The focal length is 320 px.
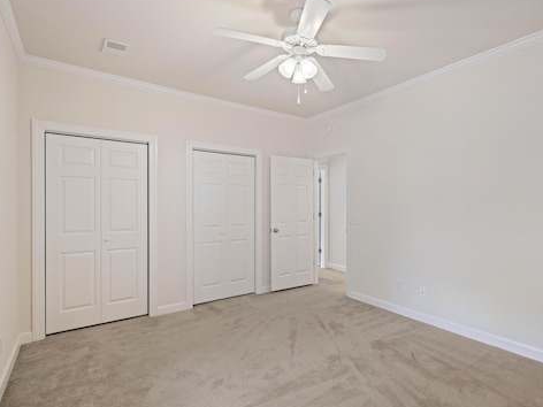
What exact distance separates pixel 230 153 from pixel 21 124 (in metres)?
2.14

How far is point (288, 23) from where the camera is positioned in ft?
8.24

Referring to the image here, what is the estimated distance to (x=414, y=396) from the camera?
2.02 metres

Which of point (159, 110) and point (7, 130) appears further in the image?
point (159, 110)

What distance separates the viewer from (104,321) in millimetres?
3632

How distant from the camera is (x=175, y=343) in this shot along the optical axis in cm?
307

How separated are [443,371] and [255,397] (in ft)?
4.69

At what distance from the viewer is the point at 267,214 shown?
4736 millimetres

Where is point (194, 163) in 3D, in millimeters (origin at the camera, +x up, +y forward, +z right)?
(503, 4224, -949)

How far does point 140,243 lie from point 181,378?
6.05 feet

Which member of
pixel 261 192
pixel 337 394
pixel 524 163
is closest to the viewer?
pixel 337 394

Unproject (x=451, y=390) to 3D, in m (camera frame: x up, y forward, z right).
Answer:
(-1.29, 2.07, 1.25)

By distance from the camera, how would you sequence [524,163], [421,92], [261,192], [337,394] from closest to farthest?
[337,394] → [524,163] → [421,92] → [261,192]

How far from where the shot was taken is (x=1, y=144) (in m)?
2.52

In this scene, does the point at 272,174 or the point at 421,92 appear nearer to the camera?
the point at 421,92

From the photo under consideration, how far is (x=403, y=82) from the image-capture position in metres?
3.51

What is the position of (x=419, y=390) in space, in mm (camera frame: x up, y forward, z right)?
(-1288, 2085, 1022)

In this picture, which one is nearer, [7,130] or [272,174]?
[7,130]

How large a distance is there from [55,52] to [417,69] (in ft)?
11.3

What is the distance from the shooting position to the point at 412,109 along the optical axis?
3.49 meters

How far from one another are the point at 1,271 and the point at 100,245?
1.17 m

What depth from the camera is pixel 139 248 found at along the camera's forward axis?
384 centimetres

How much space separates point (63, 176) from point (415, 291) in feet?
12.8
